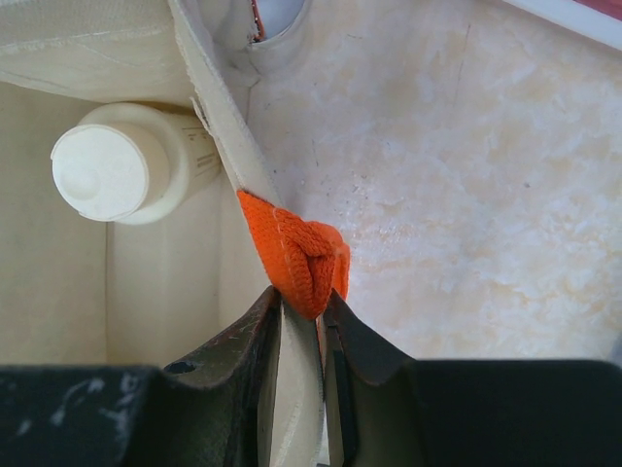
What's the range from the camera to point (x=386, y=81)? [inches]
13 in.
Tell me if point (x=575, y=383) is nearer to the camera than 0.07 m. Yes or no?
Yes.
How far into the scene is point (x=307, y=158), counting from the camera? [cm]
34 cm.
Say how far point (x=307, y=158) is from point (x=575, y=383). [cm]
32 cm.
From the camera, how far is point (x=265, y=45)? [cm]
21 cm.
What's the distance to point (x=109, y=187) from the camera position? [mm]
183 mm.
